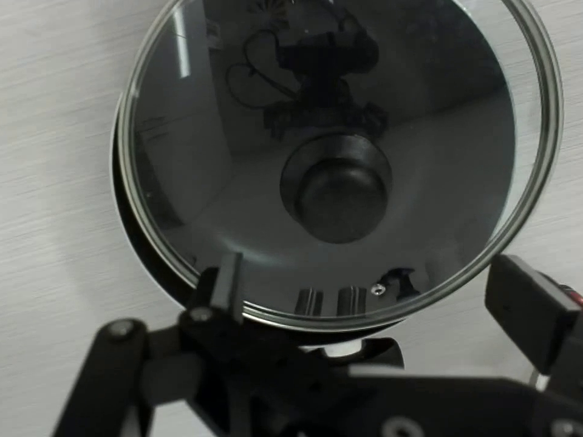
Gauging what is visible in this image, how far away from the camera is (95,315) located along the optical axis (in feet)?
1.385

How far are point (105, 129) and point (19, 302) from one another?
19.0 centimetres

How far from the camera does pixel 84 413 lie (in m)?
0.081

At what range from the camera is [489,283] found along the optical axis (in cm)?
16.2

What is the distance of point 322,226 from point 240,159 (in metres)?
0.158

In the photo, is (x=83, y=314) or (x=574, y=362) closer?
(x=574, y=362)

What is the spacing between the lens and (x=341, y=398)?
0.268 ft

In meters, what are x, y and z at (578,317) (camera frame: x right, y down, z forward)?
(0.076, 0.026, 0.120)

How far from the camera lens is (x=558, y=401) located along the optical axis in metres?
0.080

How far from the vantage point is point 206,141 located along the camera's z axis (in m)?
0.362

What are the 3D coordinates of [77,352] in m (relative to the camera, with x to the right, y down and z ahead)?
(-0.212, 0.133, 0.436)

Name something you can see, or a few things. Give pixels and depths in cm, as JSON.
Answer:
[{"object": "knob", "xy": [342, 200], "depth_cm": 23.2}]

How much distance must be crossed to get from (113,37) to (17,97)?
8.9 centimetres

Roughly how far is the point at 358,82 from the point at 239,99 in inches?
3.75

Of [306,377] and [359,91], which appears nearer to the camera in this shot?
[306,377]

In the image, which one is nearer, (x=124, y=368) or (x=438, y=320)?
(x=124, y=368)

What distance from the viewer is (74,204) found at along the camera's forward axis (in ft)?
1.239

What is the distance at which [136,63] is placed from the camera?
242 millimetres
